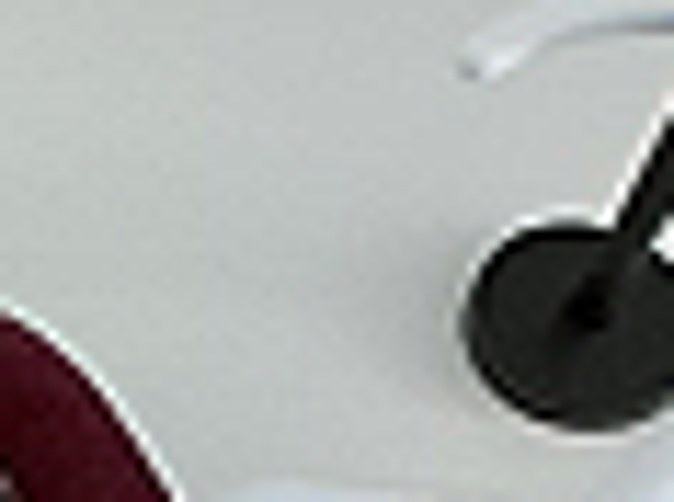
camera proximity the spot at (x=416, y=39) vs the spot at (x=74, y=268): the spot at (x=74, y=268)
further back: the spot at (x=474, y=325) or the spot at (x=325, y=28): the spot at (x=325, y=28)
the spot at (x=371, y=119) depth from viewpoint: 9.9 inches
